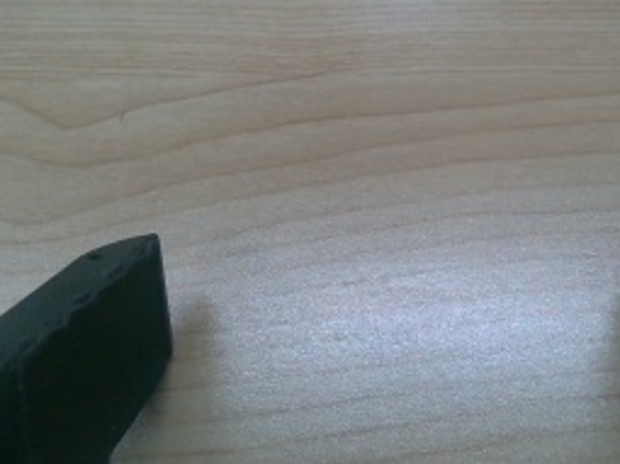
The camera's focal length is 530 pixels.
In this image, is pixel (441, 365) over 20 cm away from the camera? Write 1 for yes and 0 for no. 0
In this image, is pixel (181, 336) over 5 cm away from the camera? Write 1 for yes and 0 for no. 1
In this image, is pixel (414, 219) over 20 cm away from the camera? Write 1 for yes and 0 for no. 0
In this image, is pixel (190, 1) over 33 cm away from the camera? Write 1 for yes and 0 for no. 0
In this image, is pixel (71, 195) over 30 cm away from the camera? Write 1 for yes and 0 for no. 0
In this image, is pixel (98, 266) over 3 cm away from the camera? Write 1 for yes and 0 for no. 1
How far is pixel (130, 78) from where the picture was taken? No need to be exact. Around 13 cm.
